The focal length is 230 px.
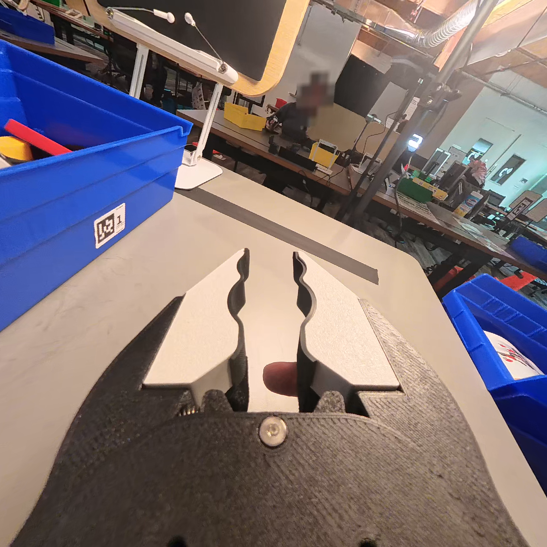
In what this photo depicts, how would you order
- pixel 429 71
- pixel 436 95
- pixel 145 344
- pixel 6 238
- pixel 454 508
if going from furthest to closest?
pixel 429 71, pixel 436 95, pixel 6 238, pixel 145 344, pixel 454 508

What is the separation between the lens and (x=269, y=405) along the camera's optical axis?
0.556 ft

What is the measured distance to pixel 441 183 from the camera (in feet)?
9.596

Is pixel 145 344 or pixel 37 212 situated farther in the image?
pixel 37 212

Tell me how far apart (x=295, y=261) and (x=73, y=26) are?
609.7 centimetres

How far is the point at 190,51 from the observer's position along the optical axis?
1.102ft

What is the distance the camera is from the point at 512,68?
13.642 feet

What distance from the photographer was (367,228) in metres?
3.301

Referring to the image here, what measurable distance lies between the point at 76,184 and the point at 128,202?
73 millimetres

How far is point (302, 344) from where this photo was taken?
7.5 cm

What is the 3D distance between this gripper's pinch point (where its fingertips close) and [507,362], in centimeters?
43.4

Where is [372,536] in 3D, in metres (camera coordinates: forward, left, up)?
(0.038, -0.016, -0.043)

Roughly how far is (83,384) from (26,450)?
1.32 inches

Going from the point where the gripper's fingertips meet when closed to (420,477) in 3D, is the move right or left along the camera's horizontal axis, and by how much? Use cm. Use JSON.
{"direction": "right", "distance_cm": 2.9}

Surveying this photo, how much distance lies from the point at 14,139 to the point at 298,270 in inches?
14.44

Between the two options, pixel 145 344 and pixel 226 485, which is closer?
pixel 226 485

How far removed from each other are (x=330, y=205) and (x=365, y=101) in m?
0.744

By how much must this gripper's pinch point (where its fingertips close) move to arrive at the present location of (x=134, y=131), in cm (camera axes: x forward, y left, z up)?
(12.9, 17.0, 16.0)

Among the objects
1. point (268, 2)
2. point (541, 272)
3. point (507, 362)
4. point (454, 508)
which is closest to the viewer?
point (454, 508)

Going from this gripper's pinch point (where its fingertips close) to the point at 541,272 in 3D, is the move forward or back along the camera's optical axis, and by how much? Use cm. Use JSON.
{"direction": "forward", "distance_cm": 138.5}

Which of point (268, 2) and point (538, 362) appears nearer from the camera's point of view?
point (268, 2)

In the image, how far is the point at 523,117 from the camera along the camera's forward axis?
4534 mm

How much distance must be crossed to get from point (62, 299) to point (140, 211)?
11.7 cm

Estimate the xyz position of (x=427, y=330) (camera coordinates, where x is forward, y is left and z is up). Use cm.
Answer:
(31.8, -21.3, -7.8)

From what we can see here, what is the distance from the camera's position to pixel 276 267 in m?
0.300

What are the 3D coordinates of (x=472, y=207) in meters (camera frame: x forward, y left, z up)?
(1.894, -1.640, 0.544)

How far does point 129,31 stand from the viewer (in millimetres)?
349
